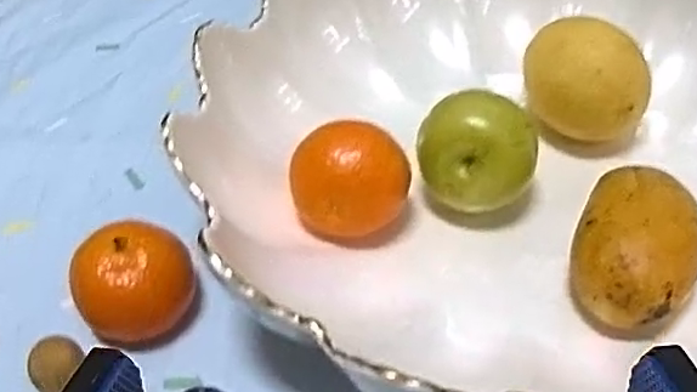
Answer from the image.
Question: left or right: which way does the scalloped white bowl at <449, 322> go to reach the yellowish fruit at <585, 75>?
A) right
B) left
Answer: A)

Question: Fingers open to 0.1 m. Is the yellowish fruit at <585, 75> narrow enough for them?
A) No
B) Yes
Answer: B)

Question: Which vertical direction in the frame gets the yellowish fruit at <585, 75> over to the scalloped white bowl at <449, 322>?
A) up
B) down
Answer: B)

